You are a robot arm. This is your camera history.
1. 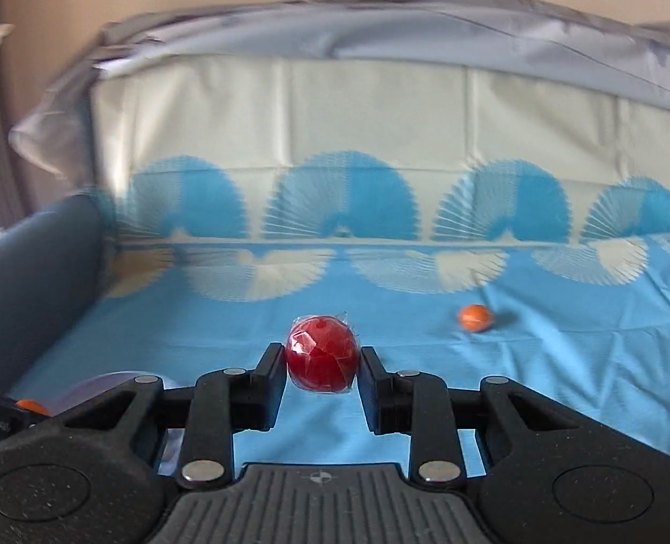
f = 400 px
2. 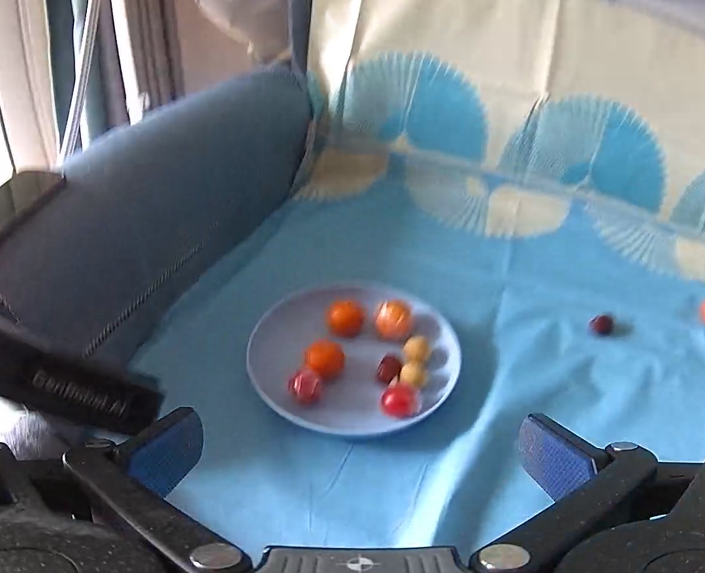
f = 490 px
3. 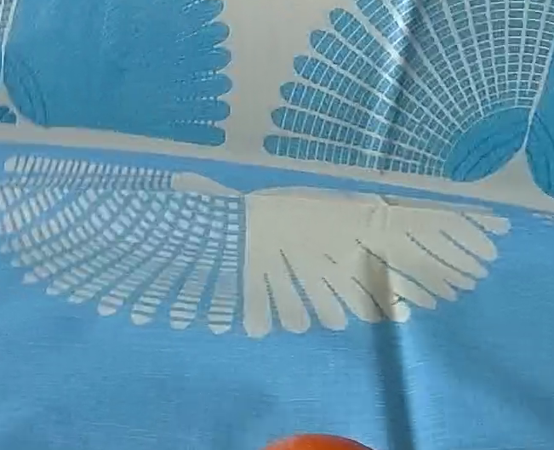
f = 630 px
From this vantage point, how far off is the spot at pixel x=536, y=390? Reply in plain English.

Estimated at 7.7 inches.

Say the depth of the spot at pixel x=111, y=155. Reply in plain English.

Maybe 13.1 inches.

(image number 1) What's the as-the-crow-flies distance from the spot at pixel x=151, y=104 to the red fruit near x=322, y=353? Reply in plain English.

That's roughly 26.7 inches.

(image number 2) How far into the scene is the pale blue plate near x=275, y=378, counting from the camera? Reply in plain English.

Roughly 16.4 inches from the viewpoint.

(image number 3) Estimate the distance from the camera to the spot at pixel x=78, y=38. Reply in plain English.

The camera is 12.7 inches from the spot at pixel x=78, y=38.

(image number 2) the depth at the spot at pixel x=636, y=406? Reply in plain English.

It's about 15.4 inches away.

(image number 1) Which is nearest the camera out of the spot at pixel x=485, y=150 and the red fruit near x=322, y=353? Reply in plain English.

Should be the red fruit near x=322, y=353.

